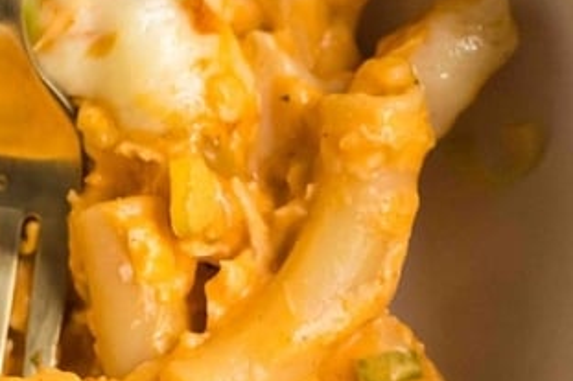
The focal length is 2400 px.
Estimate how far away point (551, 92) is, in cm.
30.4
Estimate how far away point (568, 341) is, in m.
0.298
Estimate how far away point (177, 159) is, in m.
0.298
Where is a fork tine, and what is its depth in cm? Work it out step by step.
Pixel: (46, 291)
Edges: (34, 370), (58, 207)
Size in pixels = sqrt((58 - 34)^2 + (370 - 207)^2) = 165 px
Actual size: about 2.1 cm
Distance from the camera = focal length * actual size / size in pixels = 2400 * 2.1 / 165 = 30.5 cm
